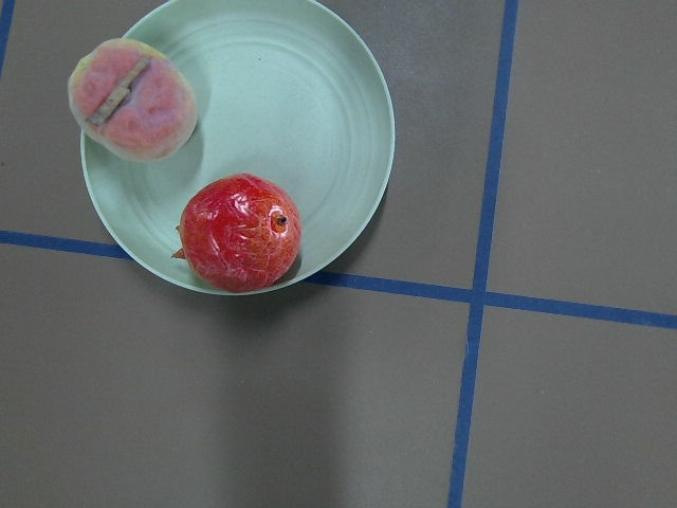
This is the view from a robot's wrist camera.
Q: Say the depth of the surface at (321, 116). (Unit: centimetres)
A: 37.9
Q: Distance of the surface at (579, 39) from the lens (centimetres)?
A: 38.0
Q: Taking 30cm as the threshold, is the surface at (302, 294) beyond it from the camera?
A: Yep
